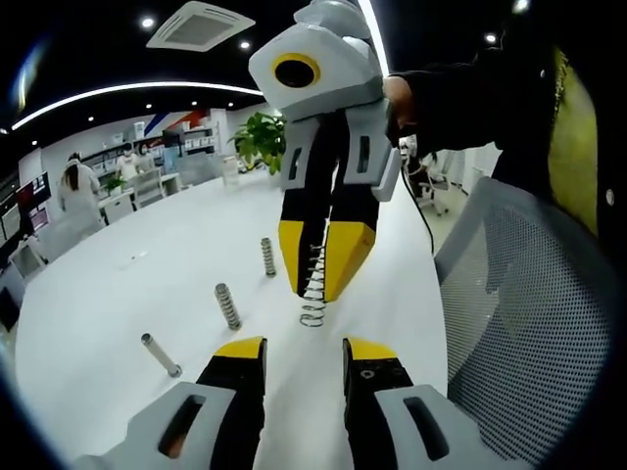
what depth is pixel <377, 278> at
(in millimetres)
278
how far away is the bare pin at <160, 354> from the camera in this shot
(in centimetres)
12.9
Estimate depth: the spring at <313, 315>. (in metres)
0.224
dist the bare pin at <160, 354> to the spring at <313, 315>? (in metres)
0.168
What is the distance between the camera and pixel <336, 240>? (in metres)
0.112
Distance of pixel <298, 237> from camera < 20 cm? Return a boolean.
true
